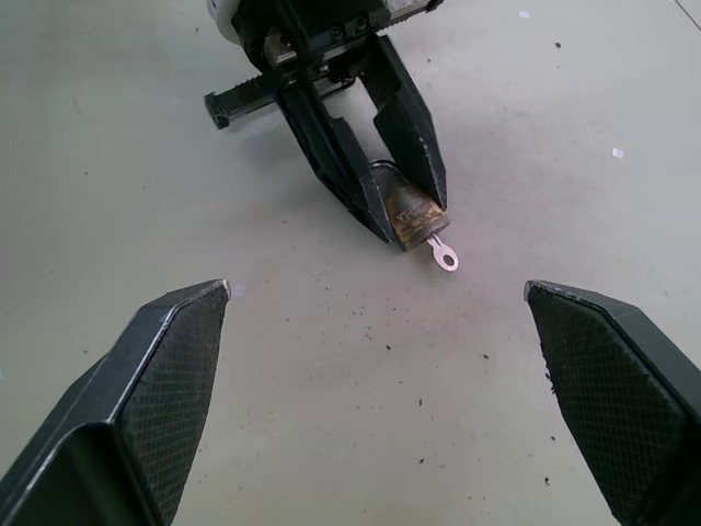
Depth of the spot at (375, 224) from the viewer?
Maybe 7 inches.
Depth of the spot at (204, 238) from the viewer?
Maybe 7 inches.
Depth of the spot at (598, 118) from the viewer?
Maybe 9 inches.
Depth of the spot at (323, 333) from the viewer?
Maybe 7 inches.
